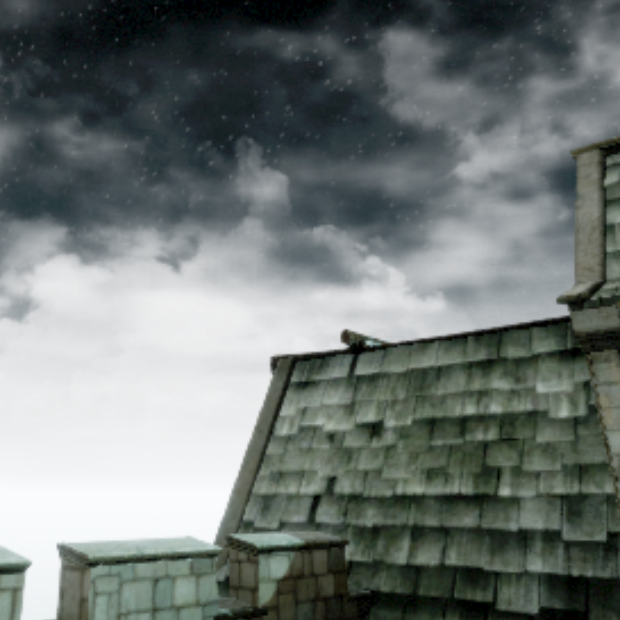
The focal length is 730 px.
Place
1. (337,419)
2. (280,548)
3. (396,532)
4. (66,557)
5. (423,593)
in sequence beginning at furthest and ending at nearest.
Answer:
(337,419) → (396,532) → (423,593) → (280,548) → (66,557)

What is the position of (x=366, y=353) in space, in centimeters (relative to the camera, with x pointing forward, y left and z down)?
(1817, -118, 84)

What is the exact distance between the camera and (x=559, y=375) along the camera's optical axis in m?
14.9

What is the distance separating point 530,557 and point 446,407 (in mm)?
3439

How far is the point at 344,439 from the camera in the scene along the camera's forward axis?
55.0 ft

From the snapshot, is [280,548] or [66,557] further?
[280,548]

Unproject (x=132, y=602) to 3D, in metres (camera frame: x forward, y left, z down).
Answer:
(9.89, 2.34, 3.57)

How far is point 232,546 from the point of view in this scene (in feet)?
40.1

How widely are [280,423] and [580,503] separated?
23.2ft

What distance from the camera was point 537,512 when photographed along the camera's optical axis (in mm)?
13452

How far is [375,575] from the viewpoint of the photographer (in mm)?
14289

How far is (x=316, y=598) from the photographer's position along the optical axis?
1290 centimetres

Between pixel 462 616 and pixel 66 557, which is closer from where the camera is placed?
pixel 66 557

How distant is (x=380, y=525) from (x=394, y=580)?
3.55 feet

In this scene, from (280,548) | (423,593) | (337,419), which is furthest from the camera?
(337,419)

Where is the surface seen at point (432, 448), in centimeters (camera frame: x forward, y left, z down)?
(1538, -219, 246)

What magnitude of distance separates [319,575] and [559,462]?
14.7 ft

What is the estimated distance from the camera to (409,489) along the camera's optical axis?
15064 mm

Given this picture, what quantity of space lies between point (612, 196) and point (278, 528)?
30.0 ft

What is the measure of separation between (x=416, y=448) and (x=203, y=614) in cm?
608

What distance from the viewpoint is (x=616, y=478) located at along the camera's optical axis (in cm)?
1108

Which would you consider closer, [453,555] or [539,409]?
[453,555]

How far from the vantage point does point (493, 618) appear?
1277cm
